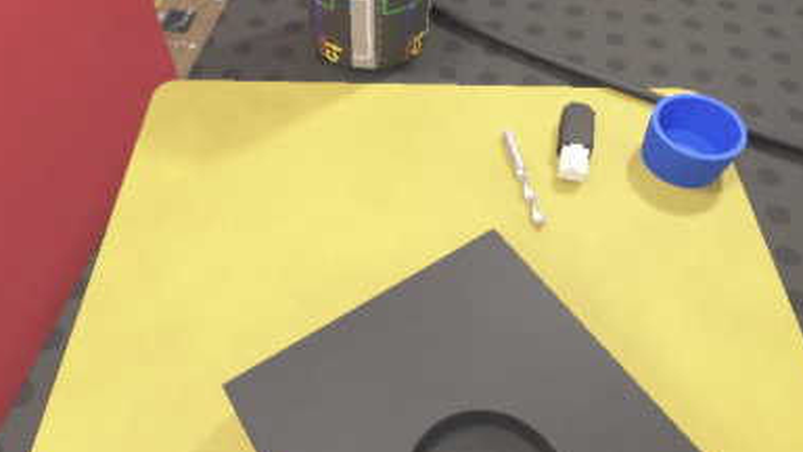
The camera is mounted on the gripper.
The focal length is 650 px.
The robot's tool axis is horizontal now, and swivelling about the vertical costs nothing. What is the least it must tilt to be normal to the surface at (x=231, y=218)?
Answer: 90 deg
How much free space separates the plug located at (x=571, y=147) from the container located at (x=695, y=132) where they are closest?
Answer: 2.3 cm
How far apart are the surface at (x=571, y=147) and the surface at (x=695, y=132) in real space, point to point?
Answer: 6.9 cm
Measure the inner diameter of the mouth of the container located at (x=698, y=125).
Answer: 3.7 cm
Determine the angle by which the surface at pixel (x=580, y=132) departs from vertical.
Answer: 89 deg
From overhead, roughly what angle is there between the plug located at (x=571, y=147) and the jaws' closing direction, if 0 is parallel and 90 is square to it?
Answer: 77 deg
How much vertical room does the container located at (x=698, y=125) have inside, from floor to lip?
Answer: 2.0 cm
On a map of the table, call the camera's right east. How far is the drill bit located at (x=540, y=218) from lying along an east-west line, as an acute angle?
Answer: 80 deg
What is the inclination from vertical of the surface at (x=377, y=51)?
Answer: 0 deg
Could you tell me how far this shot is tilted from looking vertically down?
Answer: 35 deg
